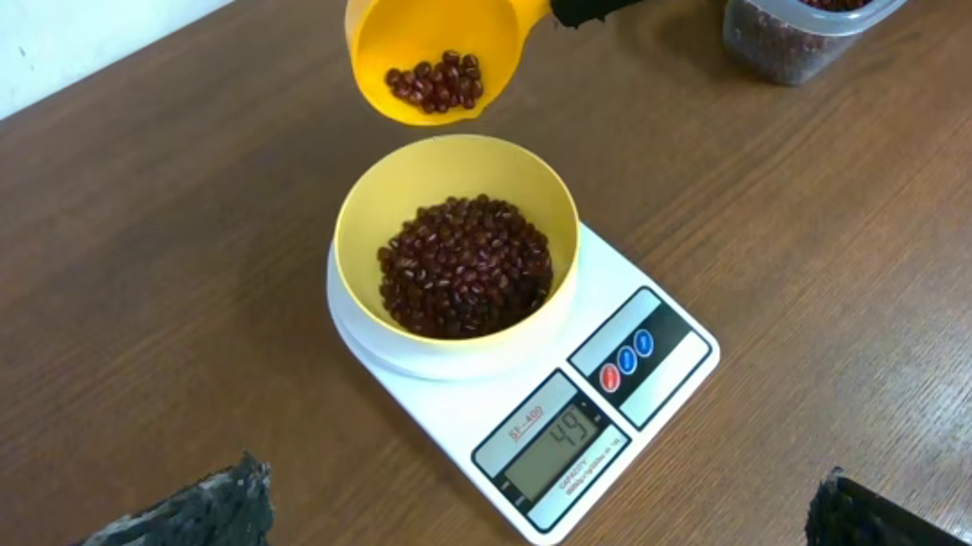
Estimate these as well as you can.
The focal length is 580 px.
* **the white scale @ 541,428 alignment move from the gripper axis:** left: 3 mm, then down: 125 mm
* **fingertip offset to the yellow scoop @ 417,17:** left: 47 mm, then up: 72 mm, then forward: 164 mm
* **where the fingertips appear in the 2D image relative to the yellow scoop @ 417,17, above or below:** below
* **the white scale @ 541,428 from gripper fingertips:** 216 mm
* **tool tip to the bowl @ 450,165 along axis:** 250 mm
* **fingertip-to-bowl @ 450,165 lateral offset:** left: 54 mm
